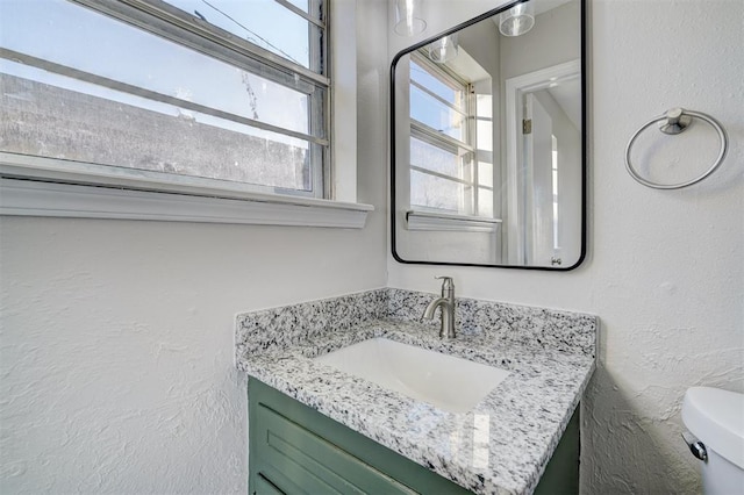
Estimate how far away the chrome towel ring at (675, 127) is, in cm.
73.3
